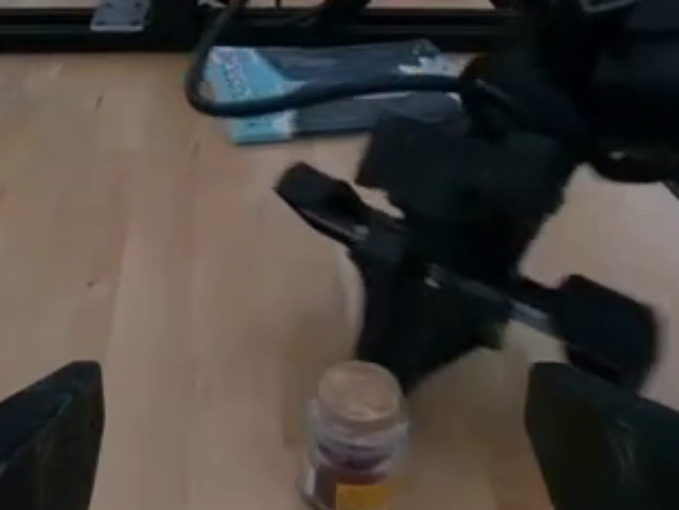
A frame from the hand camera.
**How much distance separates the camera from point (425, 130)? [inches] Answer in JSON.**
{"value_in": 10.8}

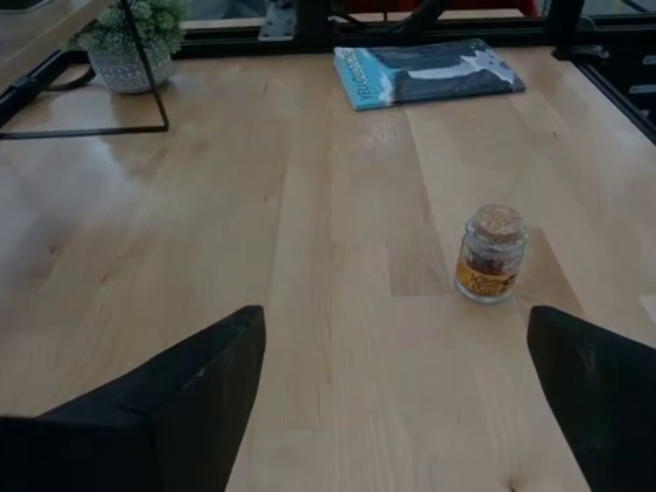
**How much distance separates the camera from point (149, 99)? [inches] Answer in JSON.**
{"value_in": 22.2}

